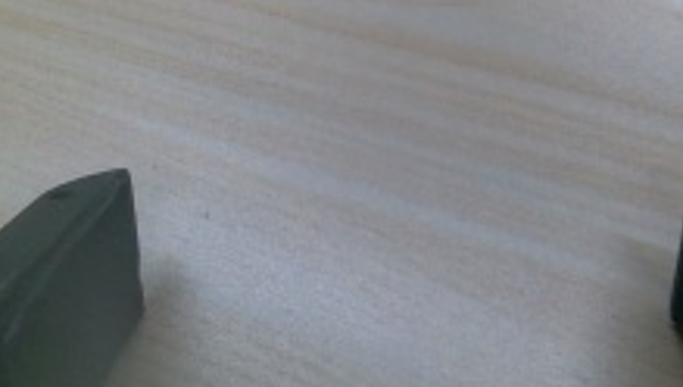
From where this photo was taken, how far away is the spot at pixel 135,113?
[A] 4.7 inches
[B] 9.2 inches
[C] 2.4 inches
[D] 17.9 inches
A
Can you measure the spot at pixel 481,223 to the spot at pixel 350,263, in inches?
0.9 inches
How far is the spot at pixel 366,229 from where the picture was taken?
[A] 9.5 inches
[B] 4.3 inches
B
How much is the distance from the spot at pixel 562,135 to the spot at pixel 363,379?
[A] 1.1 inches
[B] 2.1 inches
B
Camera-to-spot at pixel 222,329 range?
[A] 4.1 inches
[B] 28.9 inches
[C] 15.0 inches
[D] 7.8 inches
A
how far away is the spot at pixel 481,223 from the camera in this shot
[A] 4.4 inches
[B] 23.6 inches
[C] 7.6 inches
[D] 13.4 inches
A
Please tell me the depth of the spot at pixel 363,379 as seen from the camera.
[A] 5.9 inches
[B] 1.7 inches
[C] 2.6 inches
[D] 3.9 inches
D
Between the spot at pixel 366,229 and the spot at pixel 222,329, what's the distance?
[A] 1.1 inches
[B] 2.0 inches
A
